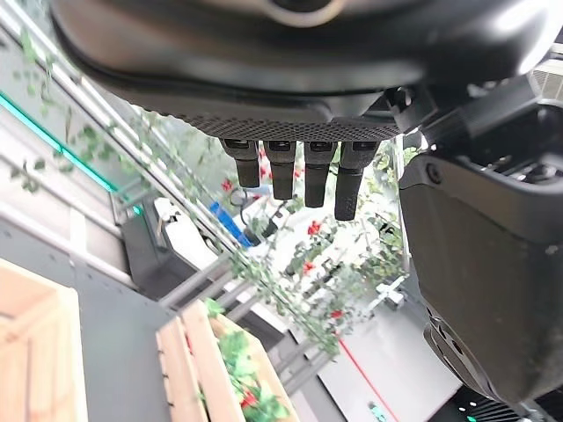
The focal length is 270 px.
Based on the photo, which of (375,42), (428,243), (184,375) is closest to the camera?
(375,42)

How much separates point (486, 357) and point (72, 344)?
417 millimetres

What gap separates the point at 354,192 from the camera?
16.3 cm

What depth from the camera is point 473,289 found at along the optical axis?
0.226 ft

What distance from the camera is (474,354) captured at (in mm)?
84

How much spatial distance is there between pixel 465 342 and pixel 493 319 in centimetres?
2.0

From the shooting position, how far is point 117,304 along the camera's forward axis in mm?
670

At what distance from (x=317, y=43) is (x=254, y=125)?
0.135 feet

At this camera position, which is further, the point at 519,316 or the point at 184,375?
the point at 184,375

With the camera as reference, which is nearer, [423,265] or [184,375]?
[423,265]

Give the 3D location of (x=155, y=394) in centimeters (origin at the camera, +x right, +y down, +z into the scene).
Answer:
(-30.7, 37.9, 58.6)

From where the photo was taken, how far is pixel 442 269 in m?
0.076

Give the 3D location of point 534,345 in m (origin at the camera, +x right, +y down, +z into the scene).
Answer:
(0.061, 0.032, 0.069)

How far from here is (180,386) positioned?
0.594 meters

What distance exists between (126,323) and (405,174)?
0.775m

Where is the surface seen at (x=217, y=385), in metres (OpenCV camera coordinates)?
(-0.165, 0.348, 0.568)

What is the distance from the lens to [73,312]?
34.9cm

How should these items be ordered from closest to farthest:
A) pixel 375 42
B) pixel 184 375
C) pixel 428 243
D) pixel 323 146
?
pixel 375 42 → pixel 428 243 → pixel 323 146 → pixel 184 375

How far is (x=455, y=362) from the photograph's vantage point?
0.326 ft

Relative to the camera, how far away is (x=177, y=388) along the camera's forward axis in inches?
23.44

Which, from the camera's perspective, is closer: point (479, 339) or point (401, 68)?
point (401, 68)

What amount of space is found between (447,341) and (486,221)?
0.192ft

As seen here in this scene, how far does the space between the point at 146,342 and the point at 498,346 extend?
77.9 centimetres
